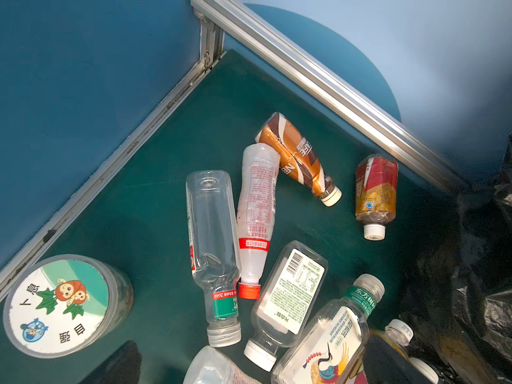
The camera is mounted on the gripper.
to get centred horizontally in the frame, the round jar seen at (66, 303) needs to go right.
toward the round jar seen at (66, 303), the camera-relative depth direction for the white red-capped bottle seen at (256, 214): closer
The sideways direction that takes the gripper toward the white red-capped bottle seen at (256, 214) is right.
For the white red-capped bottle seen at (256, 214) versus the round jar seen at (66, 303) in the camera frame, the vertical direction is up.
